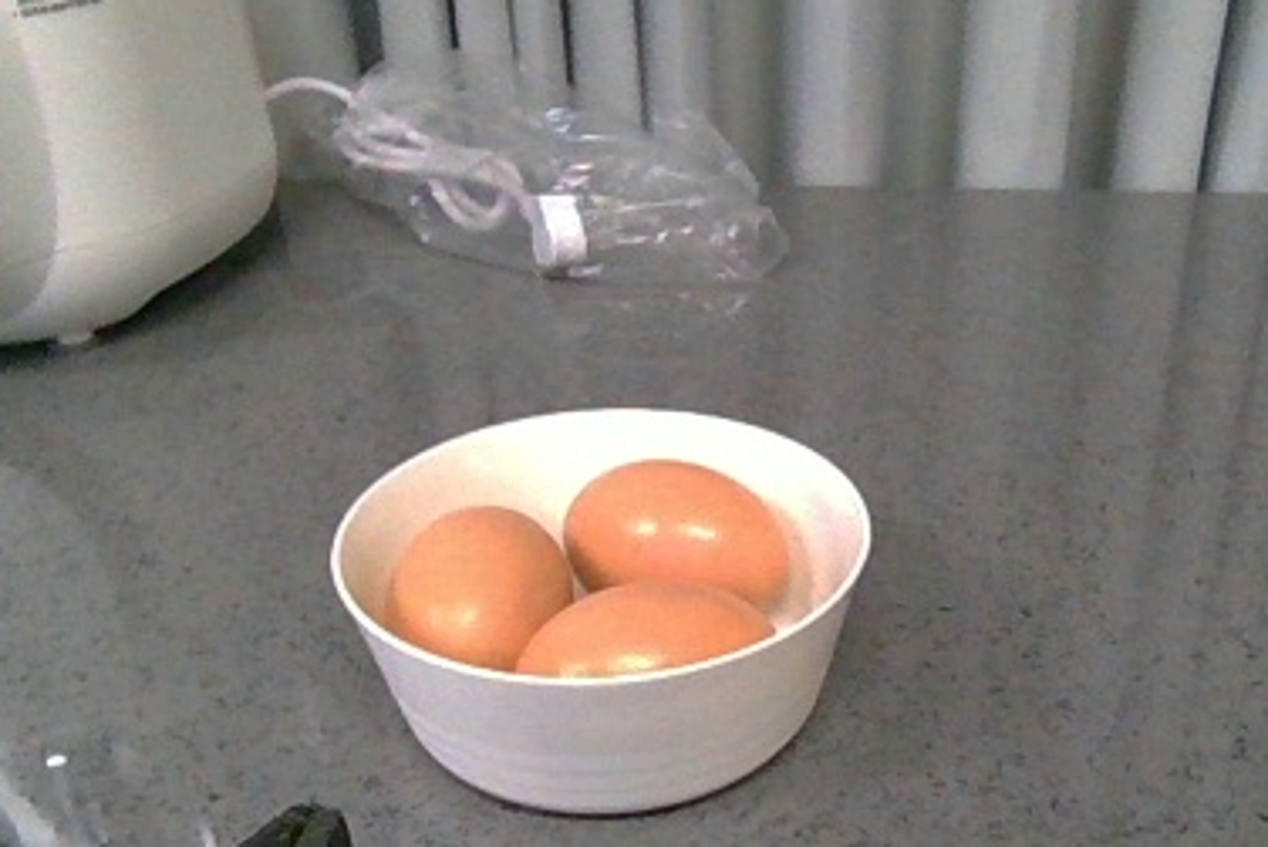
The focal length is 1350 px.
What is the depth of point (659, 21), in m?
0.668
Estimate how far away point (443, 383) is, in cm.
48.3
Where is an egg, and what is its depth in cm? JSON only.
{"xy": [615, 632], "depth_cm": 27.2}
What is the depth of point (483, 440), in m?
0.337
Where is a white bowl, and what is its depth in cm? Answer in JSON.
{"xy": [632, 744], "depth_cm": 26.4}
